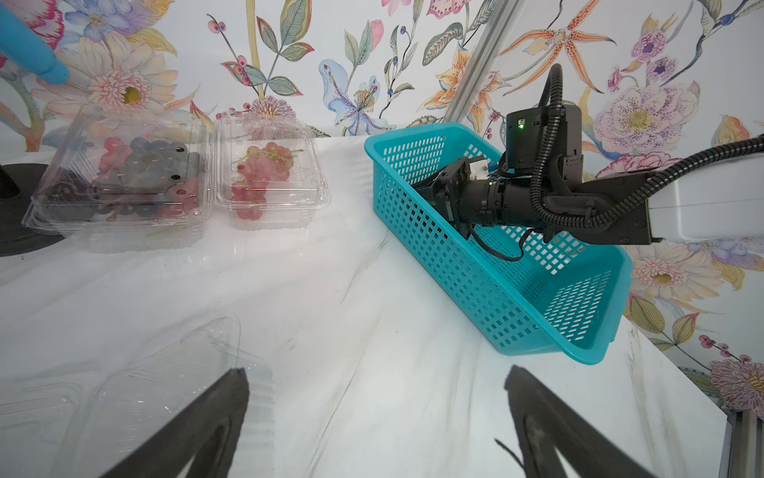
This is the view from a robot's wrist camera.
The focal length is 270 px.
Query: how much do i slide the jaws over and up or down so they're lined up on the container at x=128, y=175
Result: 24.3 centimetres to the left and 1.8 centimetres up.
Query: What's the sideways correction so the jaws line up with the teal perforated basket at x=547, y=302?
Result: 26.3 centimetres to the right.
Query: How far must I push the gripper forward so the fingertips line up with the container at x=128, y=175?
Result: About 19.3 centimetres.
Query: What forward distance along the gripper's axis separates the fingertips from the teal perforated basket at x=547, y=302?
Result: About 26.2 centimetres.
